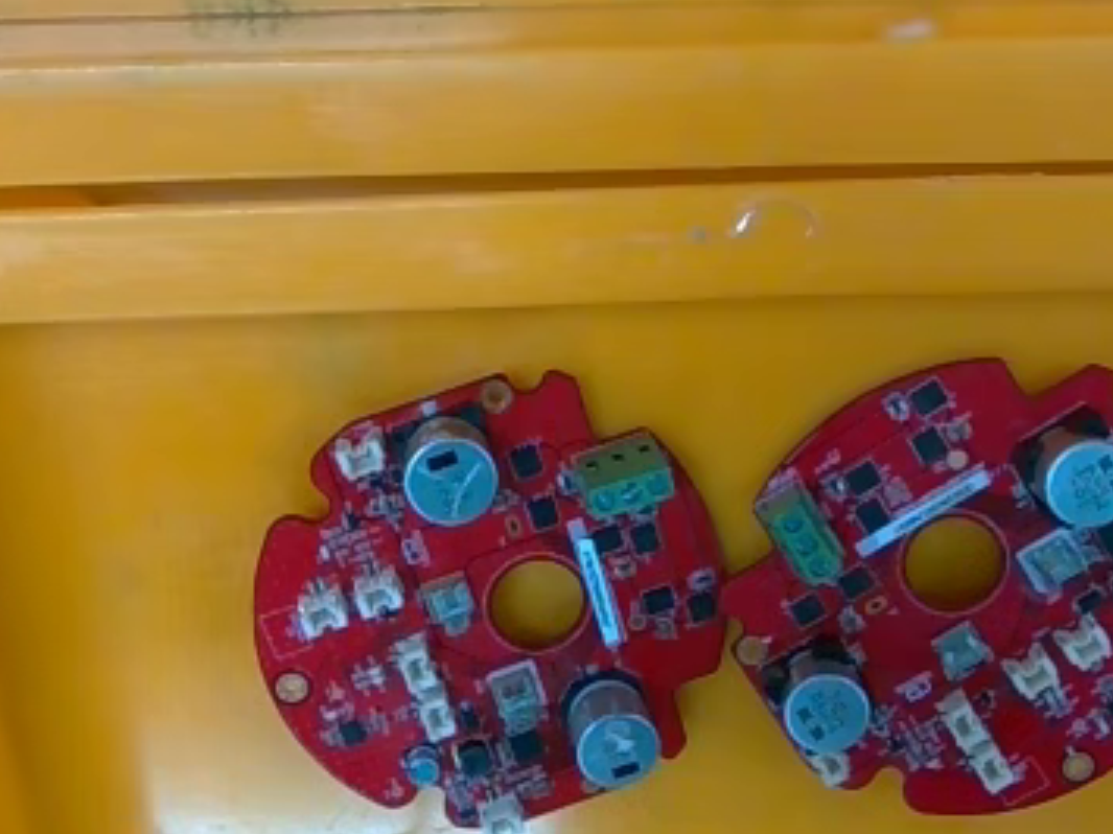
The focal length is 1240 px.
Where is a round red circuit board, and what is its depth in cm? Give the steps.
Location: (387, 644)
Edges: (274, 692), (706, 514)
Apparent span = sqrt((706 - 274)^2 + (692 - 514)^2) = 467 px
Actual span: about 9.0 cm
Distance = focal length * actual span / apparent span = 1240 * 9.0 / 467 = 23.9 cm
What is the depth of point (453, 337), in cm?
22.9
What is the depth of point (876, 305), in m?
0.227
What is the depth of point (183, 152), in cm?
15.5
